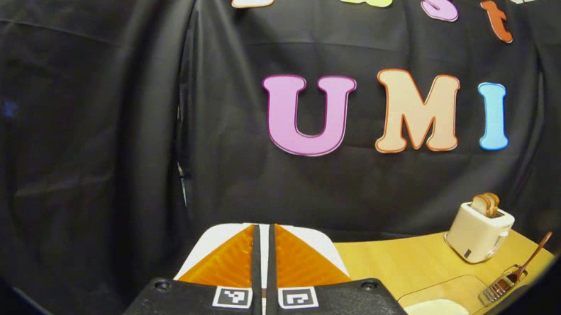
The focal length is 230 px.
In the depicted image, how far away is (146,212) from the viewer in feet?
1.973

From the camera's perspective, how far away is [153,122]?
1.966 ft

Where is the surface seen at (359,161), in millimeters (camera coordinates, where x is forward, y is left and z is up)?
(723, -262, -19)

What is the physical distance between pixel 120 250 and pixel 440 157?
3.565ft

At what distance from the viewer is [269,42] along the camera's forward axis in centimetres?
69.7

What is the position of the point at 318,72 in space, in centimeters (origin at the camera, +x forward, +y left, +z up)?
(69.2, -13.1, 31.5)

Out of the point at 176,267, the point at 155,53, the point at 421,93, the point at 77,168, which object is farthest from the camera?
the point at 176,267

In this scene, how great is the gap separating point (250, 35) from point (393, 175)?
0.764 meters

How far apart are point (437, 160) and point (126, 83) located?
3.379 ft

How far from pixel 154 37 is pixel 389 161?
0.897 meters

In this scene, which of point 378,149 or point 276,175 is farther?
point 276,175

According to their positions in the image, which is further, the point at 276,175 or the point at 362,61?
the point at 276,175

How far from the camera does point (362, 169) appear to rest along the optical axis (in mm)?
728

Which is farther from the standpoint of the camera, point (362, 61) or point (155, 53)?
point (362, 61)

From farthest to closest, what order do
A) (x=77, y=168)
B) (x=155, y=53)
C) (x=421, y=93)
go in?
(x=421, y=93) > (x=155, y=53) > (x=77, y=168)

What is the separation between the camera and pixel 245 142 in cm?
76.3

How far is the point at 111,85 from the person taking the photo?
41.7 centimetres

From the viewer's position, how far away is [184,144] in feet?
2.417

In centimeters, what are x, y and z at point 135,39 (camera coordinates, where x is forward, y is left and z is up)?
(44.7, 40.3, 35.8)

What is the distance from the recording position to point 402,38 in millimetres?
606

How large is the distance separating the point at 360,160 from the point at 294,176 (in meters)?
0.232

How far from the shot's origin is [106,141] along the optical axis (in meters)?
0.436

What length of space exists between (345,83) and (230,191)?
583 mm
